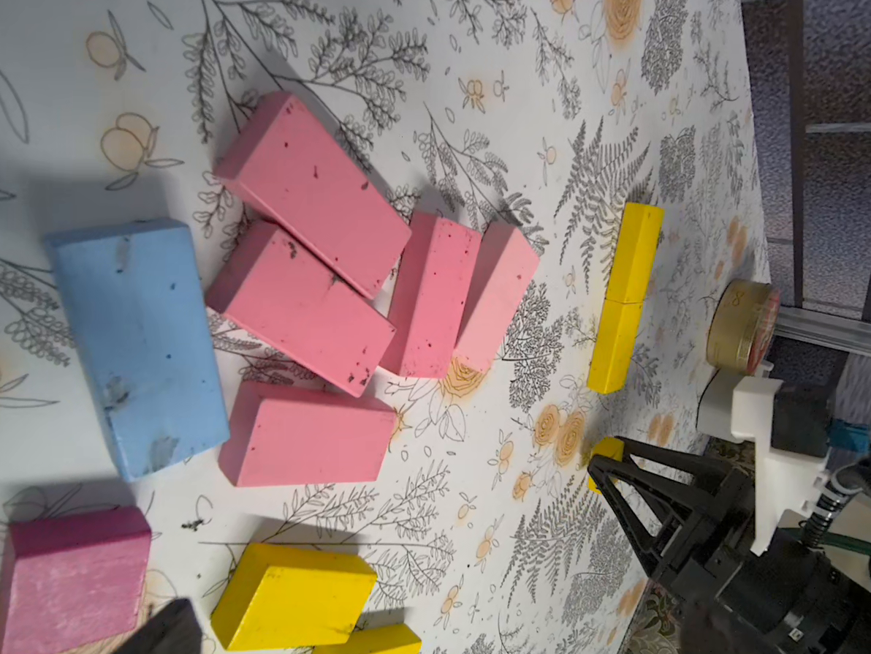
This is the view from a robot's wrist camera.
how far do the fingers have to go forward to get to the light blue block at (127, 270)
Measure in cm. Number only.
4.9
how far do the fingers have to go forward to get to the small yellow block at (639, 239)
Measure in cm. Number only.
24.5
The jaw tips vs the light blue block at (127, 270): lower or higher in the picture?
lower
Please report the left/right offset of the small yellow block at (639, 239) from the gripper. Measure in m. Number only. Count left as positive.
-0.131
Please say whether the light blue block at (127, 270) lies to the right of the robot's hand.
no
